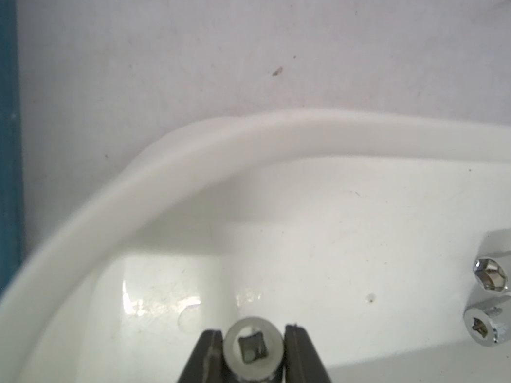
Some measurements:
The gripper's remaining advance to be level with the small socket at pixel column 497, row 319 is 4 centimeters.
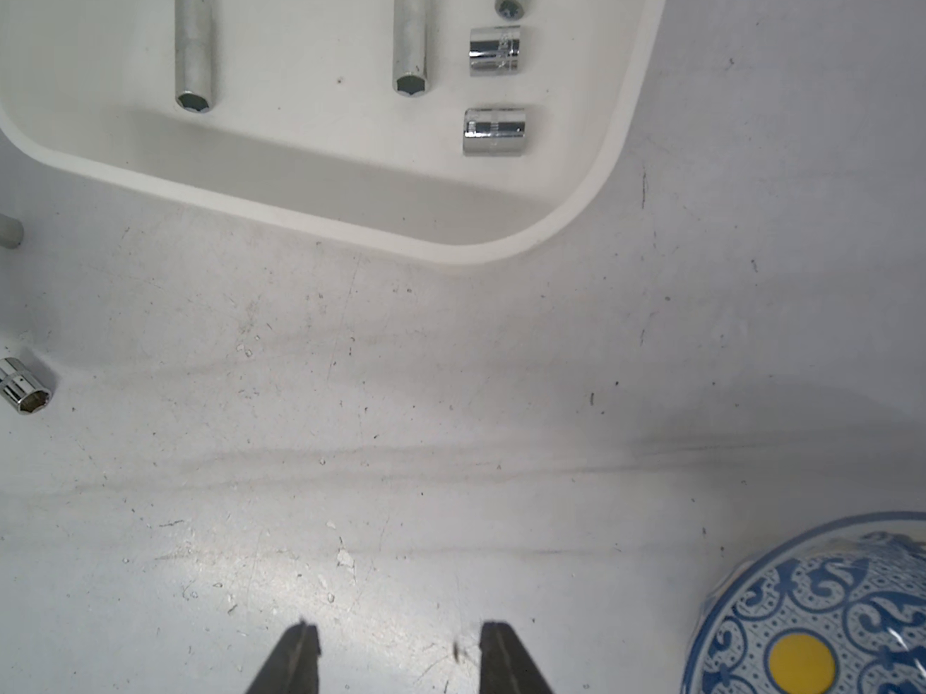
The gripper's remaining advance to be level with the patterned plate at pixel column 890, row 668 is 5 centimeters.
